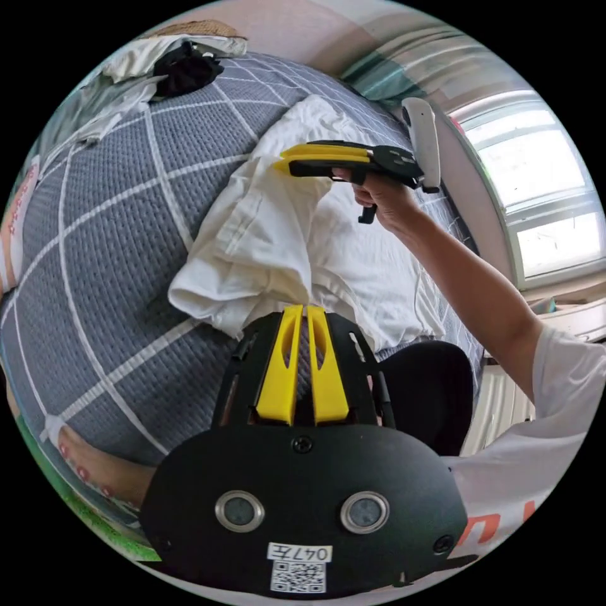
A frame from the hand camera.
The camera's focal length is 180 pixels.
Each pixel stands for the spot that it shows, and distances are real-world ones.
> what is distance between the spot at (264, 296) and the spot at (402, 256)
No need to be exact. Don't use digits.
three hundred ninety millimetres
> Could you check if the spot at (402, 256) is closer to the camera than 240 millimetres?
no
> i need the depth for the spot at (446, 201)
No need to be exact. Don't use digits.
nine hundred sixty-two millimetres
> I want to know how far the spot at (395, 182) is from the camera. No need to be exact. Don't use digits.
one hundred sixty-seven millimetres
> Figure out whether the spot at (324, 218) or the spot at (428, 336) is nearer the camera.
the spot at (324, 218)
